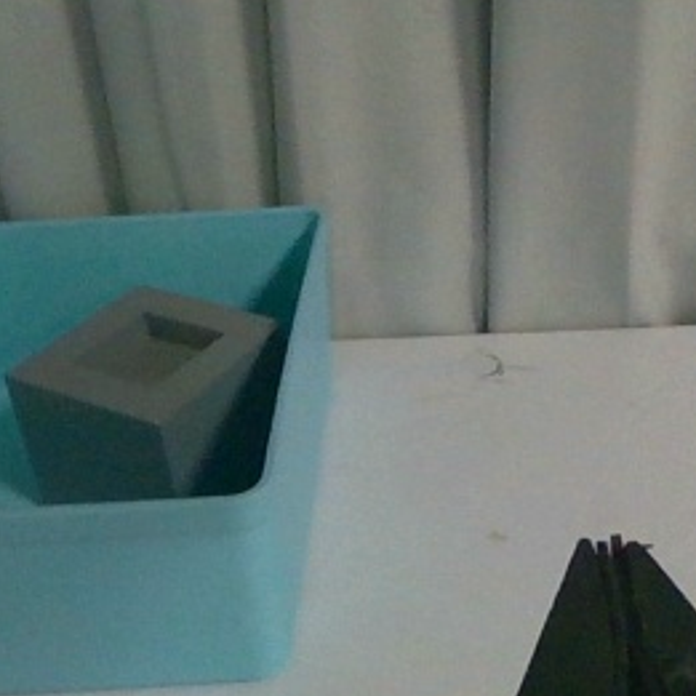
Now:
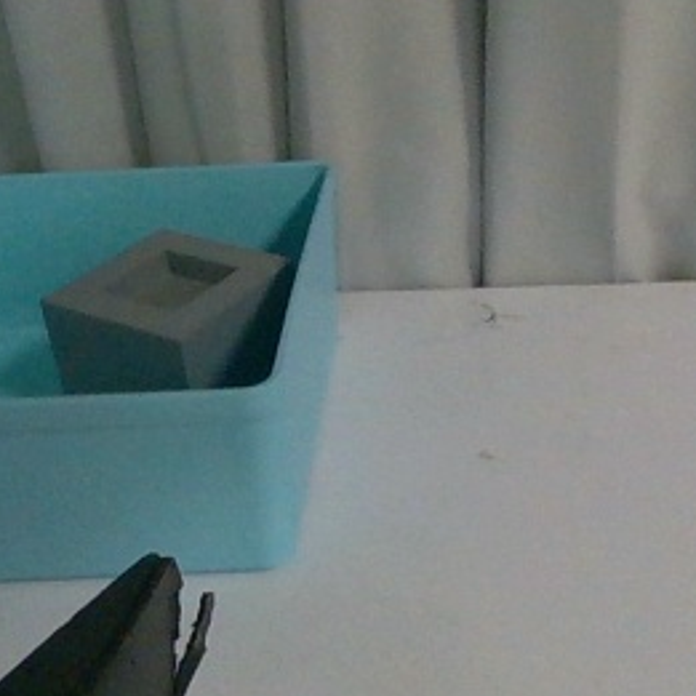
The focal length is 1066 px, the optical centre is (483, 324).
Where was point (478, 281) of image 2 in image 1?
[482, 327]
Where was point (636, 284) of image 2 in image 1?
[651, 328]
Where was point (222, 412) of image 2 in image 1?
[208, 521]
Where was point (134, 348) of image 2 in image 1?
[109, 429]
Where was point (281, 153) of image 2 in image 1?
[267, 191]
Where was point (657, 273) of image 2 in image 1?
[673, 316]
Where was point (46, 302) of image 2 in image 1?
[12, 377]
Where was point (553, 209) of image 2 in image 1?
[563, 251]
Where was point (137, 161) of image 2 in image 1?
[111, 202]
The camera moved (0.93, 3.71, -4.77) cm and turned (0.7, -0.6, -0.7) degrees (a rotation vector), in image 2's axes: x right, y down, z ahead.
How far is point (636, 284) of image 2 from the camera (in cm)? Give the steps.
Same point in image 1: (651, 328)
Lens distortion: small
Without the rotation = (651, 328) rotated by (-0.7, 0.6, 0.7) degrees = (662, 343)
Disparity in y = 343 - 284 = 59 px
Pixels from centre = 343 - 324 = 19 px
Depth = (focal length * move down - pixels from centre * move ahead) / disparity = (1066 * 3.71 - 19 * (-4.77)) / 59 = (3954.86 - (-90.63)) / 59 = 4045.49 / 59 = 68.6 cm
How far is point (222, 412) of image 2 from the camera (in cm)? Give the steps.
Same point in image 1: (208, 521)
Lens distortion: small
Without the rotation = (208, 521) rotated by (-0.7, 0.6, 0.7) degrees = (217, 531)
Disparity in y = 531 - 412 = 119 px
Pixels from centre = 531 - 324 = 207 px
Depth = (focal length * move down - pixels from centre * move ahead) / disparity = (1066 * 3.71 - 207 * (-4.77)) / 119 = (3954.86 - (-987.39)) / 119 = 4942.25 / 119 = 41.5 cm
